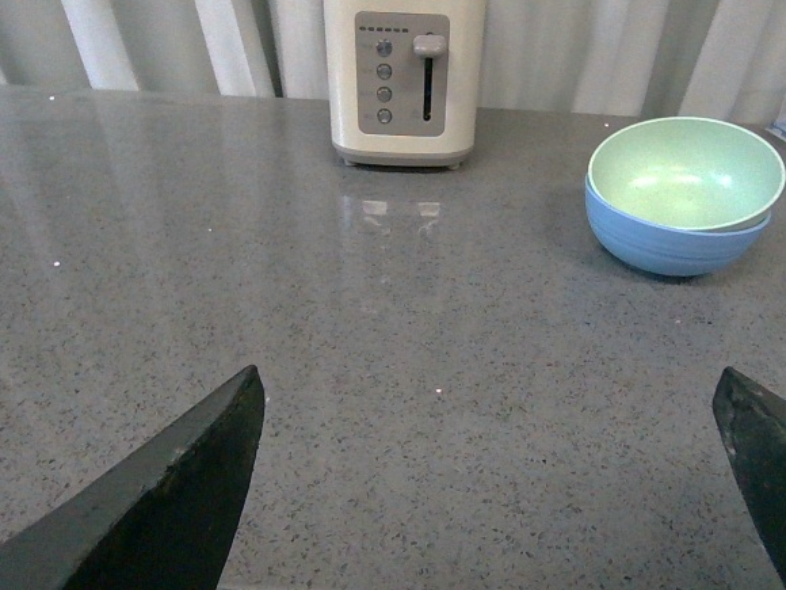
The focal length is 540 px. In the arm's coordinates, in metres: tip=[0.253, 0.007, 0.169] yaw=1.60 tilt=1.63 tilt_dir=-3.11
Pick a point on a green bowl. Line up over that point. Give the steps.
Green bowl: at (679, 172)
Spot straight below the gripper: below the image
Gap right in the image ≈ 0.202 m
Gap up in the image ≈ 0.362 m
Image right, in the arm's axes = (cos(yaw), sin(yaw)) = (cos(1.60), sin(1.60)) = (-0.029, 1.000)
Image up, in the arm's axes = (-sin(yaw), cos(yaw)) = (-1.000, -0.029)
Move = gap right * image right + gap up * image up = 0.202 * (-0.029, 1.000) + 0.362 * (-1.000, -0.029) = (-0.368, 0.192) m
Goal = tip + move = (0.253, 0.007) + (-0.368, 0.192) = (-0.115, 0.199) m
Distance to move = sqrt((-0.368)^2 + 0.192^2) = 0.415 m
Already lined up (within 0.02 m)? 0.415 >= 0.02, so no
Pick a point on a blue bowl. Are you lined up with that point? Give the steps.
Blue bowl: at (660, 250)
Spot straight below the gripper: below the image
Gap right in the image ≈ 0.150 m
Gap up in the image ≈ 0.256 m
Image right, in the arm's axes = (cos(yaw), sin(yaw)) = (cos(1.60), sin(1.60)) = (-0.029, 1.000)
Image up, in the arm's axes = (-sin(yaw), cos(yaw)) = (-1.000, -0.029)
Move = gap right * image right + gap up * image up = 0.150 * (-0.029, 1.000) + 0.256 * (-1.000, -0.029) = (-0.260, 0.143) m
Goal = tip + move = (0.253, 0.007) + (-0.260, 0.143) = (-0.007, 0.150) m
Distance to move = sqrt((-0.260)^2 + 0.143^2) = 0.297 m
Lined up (within 0.02 m)? 0.297 >= 0.02, so no
